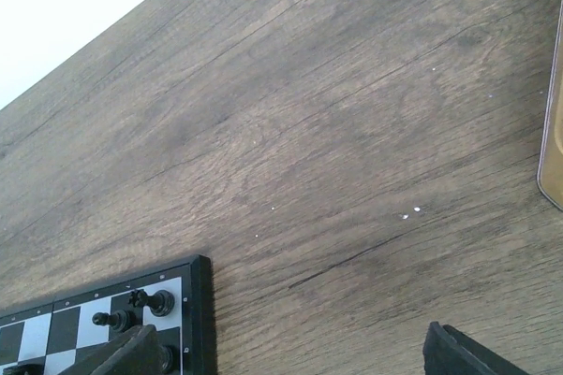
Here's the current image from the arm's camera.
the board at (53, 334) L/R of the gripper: Left
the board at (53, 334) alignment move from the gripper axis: Left: 0.183 m, down: 0.129 m
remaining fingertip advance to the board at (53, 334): 0.141 m
